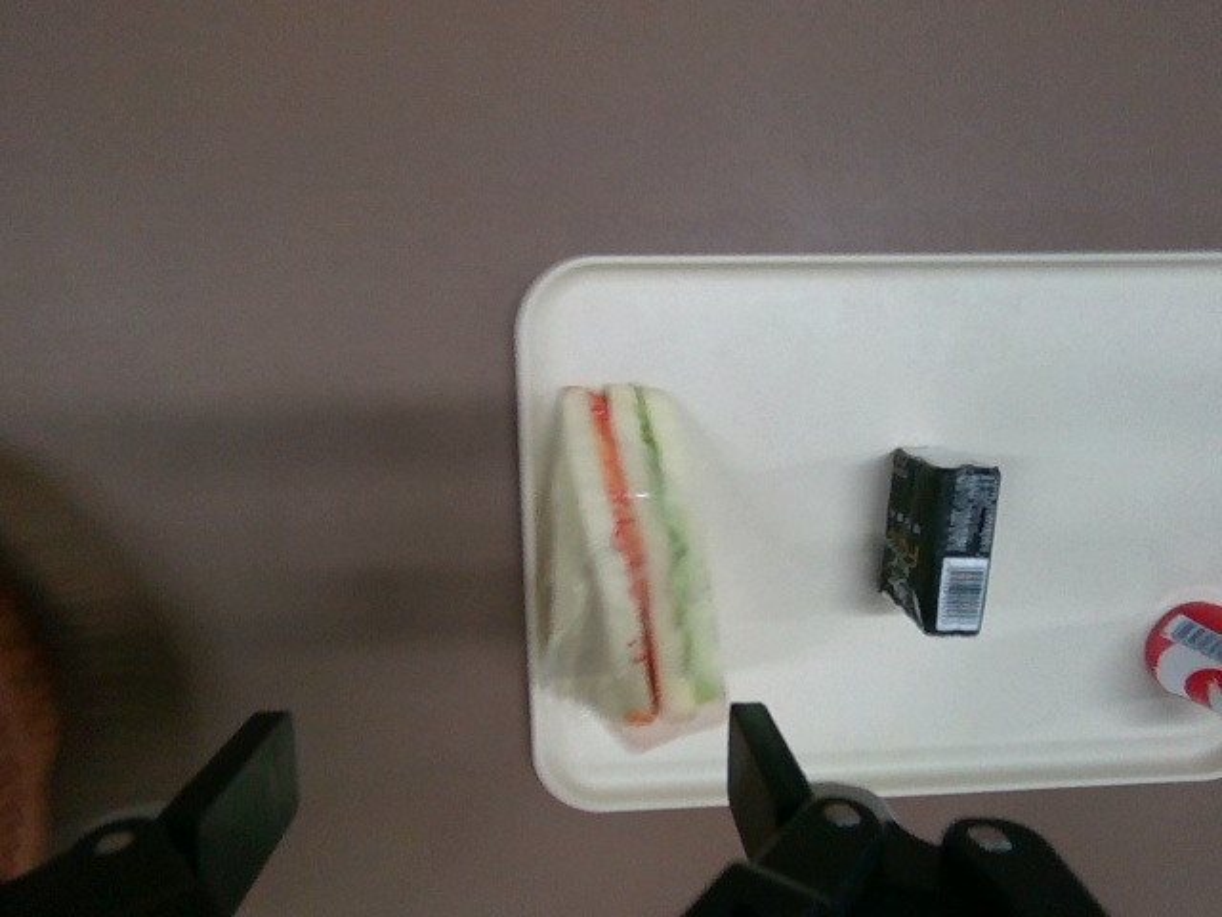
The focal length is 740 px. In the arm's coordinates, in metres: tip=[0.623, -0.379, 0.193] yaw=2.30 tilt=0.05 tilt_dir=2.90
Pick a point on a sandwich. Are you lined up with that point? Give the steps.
Sandwich: pixel (631, 554)
Going straight down, the gripper lands at: (570, 542)
Error right in the picture ≈ 0.024 m
Error up in the picture ≈ 0.000 m
Picture right, in the arm's axes = (cos(yaw), sin(yaw)) = (cos(2.30), sin(2.30)) = (-0.666, 0.746)
Picture up, in the arm's axes = (-sin(yaw), cos(yaw)) = (-0.746, -0.666)
Move = error right * picture right + error up * picture up = 0.024 * (-0.666, 0.746) + 0.000 * (-0.746, -0.666) = (-0.016, 0.018) m
New position = tip + move = (0.623, -0.379) + (-0.016, 0.018) = (0.607, -0.361) m
Length of the move = sqrt((-0.016)^2 + 0.018^2) = 0.024 m
Lined up (within 0.02 m)? 0.024 >= 0.02, so no
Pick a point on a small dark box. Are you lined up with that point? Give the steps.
Small dark box: pixel (940, 539)
Going straight down, the gripper lands at: (570, 542)
Error right in the picture ≈ 0.151 m
Error up in the picture ≈ 0.002 m
Picture right, in the arm's axes = (cos(yaw), sin(yaw)) = (cos(2.30), sin(2.30)) = (-0.666, 0.746)
Picture up, in the arm's axes = (-sin(yaw), cos(yaw)) = (-0.746, -0.666)
Move = error right * picture right + error up * picture up = 0.151 * (-0.666, 0.746) + 0.002 * (-0.746, -0.666) = (-0.102, 0.111) m
New position = tip + move = (0.623, -0.379) + (-0.102, 0.111) = (0.521, -0.268) m
Length of the move = sqrt((-0.102)^2 + 0.111^2) = 0.151 m
Lined up (within 0.02 m)? 0.151 >= 0.02, so no
